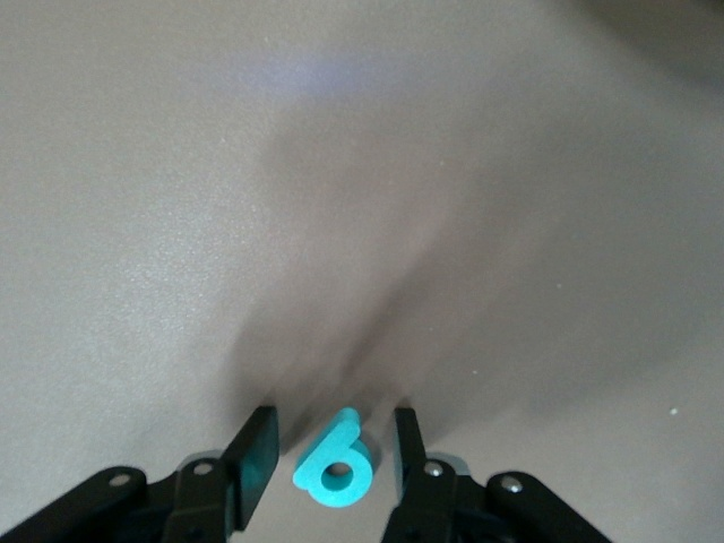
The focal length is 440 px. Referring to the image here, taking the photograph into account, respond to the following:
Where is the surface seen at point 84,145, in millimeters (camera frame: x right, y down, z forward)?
(-88, -40, 136)

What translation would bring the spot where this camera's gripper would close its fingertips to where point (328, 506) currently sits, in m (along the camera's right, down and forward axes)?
(-0.003, 0.027, -0.002)

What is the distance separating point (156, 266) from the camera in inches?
5.64

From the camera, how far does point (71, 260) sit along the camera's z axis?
14.3cm

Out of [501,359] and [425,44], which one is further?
[501,359]

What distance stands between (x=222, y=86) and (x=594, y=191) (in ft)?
0.401

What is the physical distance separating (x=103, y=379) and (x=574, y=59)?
0.612ft

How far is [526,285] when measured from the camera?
147 mm

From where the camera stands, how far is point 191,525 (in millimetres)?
88

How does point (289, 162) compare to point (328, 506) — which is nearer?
point (289, 162)

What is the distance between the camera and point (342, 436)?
0.490 ft

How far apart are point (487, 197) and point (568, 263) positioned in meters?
0.036

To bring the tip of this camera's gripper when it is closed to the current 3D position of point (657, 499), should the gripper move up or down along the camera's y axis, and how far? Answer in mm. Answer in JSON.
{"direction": "down", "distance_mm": 26}

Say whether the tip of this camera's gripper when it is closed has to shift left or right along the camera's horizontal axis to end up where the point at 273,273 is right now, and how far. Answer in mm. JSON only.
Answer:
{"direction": "left", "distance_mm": 19}

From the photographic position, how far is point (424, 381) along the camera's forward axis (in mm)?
153

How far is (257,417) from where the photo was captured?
147 mm

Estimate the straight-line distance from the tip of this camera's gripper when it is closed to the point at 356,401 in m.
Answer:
0.020

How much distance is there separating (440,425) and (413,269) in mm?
58

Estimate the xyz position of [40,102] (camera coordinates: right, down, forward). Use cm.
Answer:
(-10.0, -5.2, 13.3)

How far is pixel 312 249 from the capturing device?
14.3 cm

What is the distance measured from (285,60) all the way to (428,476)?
12.5 cm

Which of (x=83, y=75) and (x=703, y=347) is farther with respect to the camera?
(x=703, y=347)

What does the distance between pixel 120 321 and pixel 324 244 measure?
74 mm

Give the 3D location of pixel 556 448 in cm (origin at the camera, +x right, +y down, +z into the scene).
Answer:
(7.0, 6.4, 15.9)

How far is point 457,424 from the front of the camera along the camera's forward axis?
0.513 ft
